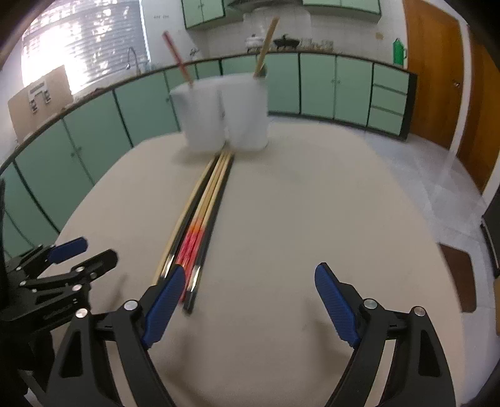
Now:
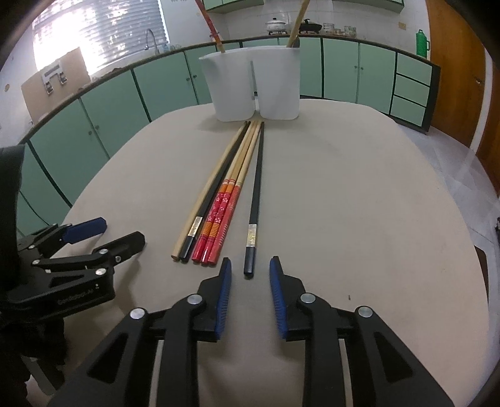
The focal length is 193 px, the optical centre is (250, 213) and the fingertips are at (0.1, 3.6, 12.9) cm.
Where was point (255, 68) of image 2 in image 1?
[224, 101]
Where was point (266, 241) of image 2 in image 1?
[225, 272]
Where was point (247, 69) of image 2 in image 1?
[215, 103]
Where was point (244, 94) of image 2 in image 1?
[213, 126]
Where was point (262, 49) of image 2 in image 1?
[229, 83]
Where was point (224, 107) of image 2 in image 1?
[195, 139]
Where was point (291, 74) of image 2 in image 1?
[257, 104]
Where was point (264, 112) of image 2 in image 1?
[234, 141]
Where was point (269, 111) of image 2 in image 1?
[239, 140]
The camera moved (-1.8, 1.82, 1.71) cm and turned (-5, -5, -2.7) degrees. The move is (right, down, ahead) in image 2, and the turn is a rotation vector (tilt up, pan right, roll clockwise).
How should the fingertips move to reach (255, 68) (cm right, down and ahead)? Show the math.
Same point in image 1: (224, 101)
Lens distortion: too large to triangulate
Estimated depth ≈ 21.9 cm
Right of the camera ≈ 0.8 cm
Down from the camera ≈ -20.8 cm
From the fingertips = (right, down, depth) - fingertips = (0.8, -20.8, 21.9) - (0.1, 3.6, 12.9) = (0.7, -24.4, 9.0) cm
Would the fingertips close on that exact spot? no
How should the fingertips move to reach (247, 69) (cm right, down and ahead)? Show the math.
Same point in image 1: (215, 103)
Lens distortion: too large to triangulate
Estimated depth ≈ 22.4 cm
Right of the camera ≈ -0.4 cm
Down from the camera ≈ -20.9 cm
From the fingertips = (right, down, depth) - fingertips = (-0.4, -20.9, 22.4) - (0.1, 3.6, 12.9) = (-0.5, -24.5, 9.5) cm
Would the fingertips close on that exact spot? no
